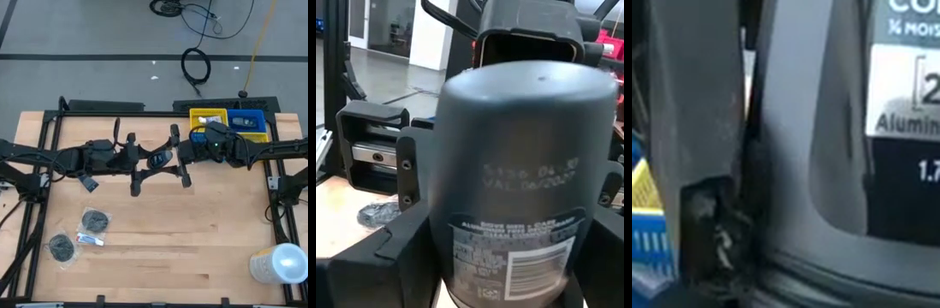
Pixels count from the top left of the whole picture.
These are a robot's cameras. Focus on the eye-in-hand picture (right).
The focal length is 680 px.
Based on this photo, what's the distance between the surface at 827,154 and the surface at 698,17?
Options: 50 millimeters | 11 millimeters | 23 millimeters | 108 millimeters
23 millimeters
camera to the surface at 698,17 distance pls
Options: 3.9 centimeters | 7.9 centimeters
7.9 centimeters
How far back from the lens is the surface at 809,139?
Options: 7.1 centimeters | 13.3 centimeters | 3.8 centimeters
7.1 centimeters
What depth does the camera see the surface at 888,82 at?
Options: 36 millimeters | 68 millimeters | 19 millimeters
68 millimeters
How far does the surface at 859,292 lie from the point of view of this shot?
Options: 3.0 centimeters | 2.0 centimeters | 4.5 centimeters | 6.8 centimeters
6.8 centimeters
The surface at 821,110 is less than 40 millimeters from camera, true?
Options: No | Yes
No
